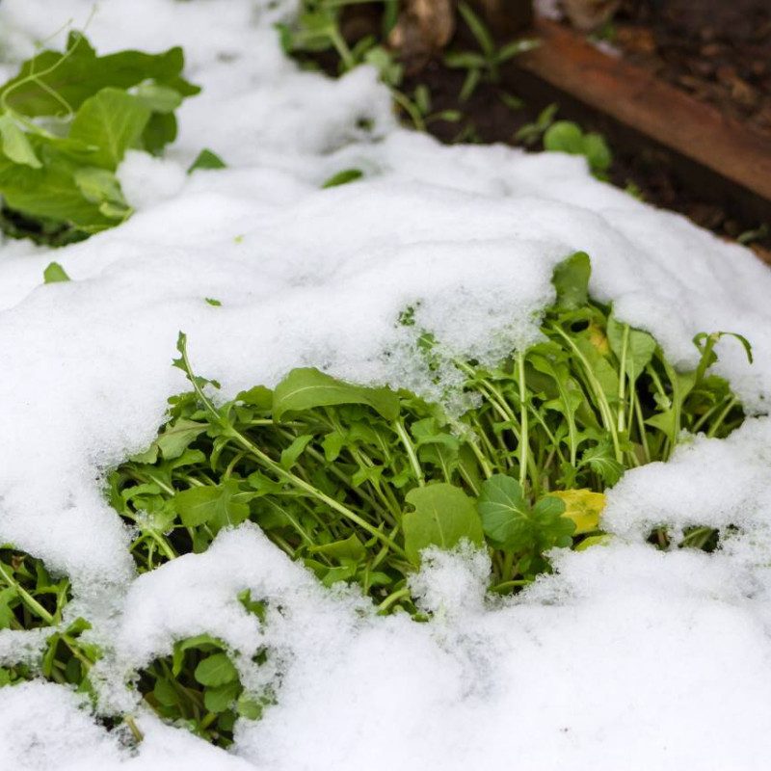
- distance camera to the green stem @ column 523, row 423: 77.2 centimeters
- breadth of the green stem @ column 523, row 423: 0.4 centimeters
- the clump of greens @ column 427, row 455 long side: 36.0 centimeters
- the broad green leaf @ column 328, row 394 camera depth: 73.4 centimeters
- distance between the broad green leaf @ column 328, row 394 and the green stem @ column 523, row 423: 11.9 centimeters
